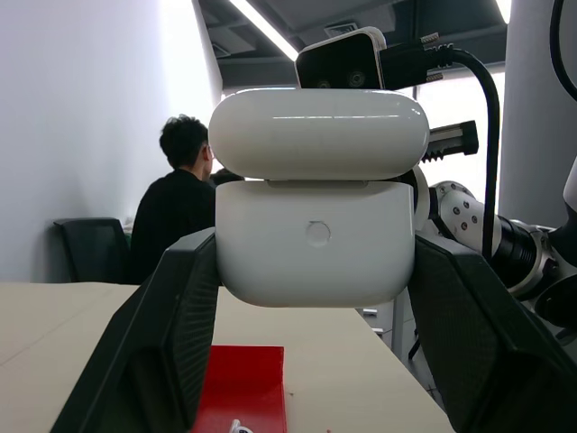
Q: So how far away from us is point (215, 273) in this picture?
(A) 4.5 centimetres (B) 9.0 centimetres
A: B
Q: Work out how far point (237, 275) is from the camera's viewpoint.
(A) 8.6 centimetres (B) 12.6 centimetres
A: A
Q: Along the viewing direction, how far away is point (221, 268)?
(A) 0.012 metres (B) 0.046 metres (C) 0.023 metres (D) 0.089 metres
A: D
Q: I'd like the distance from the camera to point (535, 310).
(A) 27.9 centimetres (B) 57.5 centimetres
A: A
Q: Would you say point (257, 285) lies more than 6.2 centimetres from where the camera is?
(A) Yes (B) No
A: A
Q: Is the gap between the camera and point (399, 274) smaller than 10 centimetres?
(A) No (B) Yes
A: B
